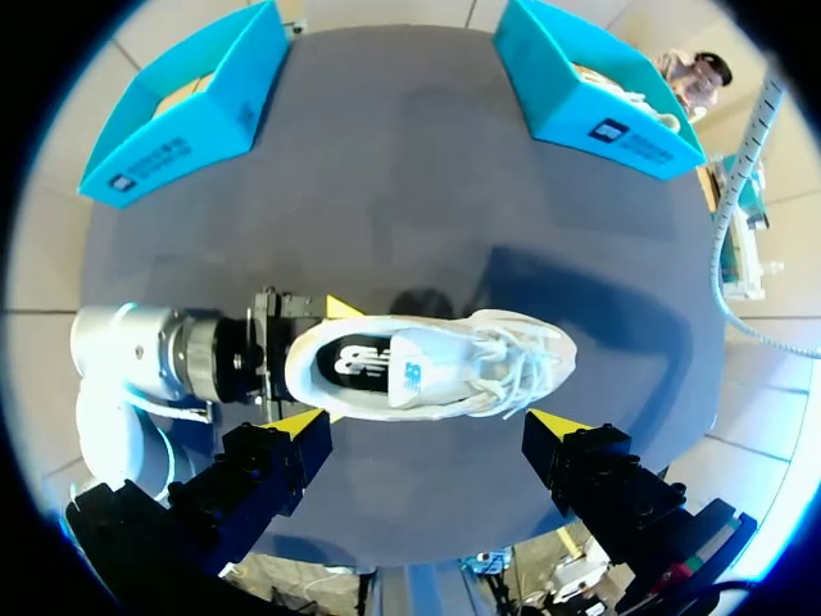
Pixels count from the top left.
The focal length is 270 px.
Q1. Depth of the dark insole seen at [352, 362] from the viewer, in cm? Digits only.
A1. 24.7

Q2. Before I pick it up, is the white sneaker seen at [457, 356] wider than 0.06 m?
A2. Yes.

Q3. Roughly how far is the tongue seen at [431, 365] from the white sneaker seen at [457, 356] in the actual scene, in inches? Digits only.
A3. 0.8

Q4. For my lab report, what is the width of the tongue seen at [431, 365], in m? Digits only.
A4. 0.066

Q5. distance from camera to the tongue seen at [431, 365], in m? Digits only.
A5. 0.205

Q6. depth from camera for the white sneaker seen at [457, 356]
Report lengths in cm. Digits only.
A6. 20.9

